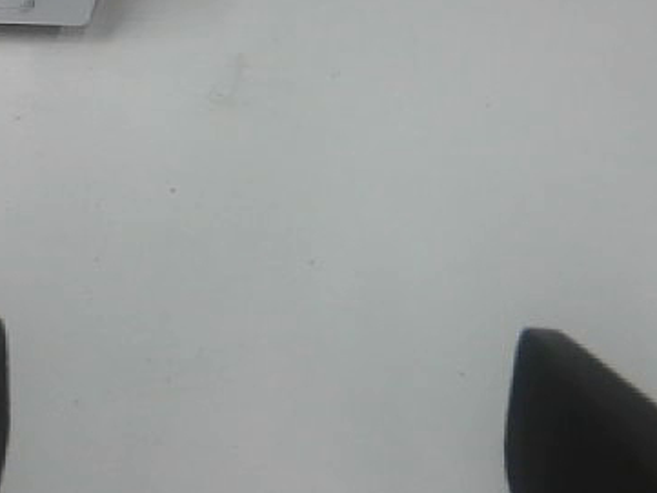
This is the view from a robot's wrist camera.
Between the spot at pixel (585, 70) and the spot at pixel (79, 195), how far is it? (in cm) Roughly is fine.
roughly 30 centimetres

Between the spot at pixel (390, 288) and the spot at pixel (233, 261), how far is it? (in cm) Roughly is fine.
roughly 8 centimetres

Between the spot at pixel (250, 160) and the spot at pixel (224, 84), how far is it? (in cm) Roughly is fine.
roughly 6 centimetres

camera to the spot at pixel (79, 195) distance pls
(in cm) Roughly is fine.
Roughly 46 centimetres.

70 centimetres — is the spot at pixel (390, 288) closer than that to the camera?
Yes

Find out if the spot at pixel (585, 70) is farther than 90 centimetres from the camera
No

